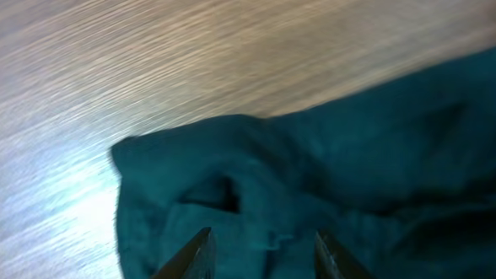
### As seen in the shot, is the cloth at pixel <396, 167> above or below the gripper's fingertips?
above

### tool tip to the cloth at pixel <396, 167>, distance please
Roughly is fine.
approximately 0.13 m

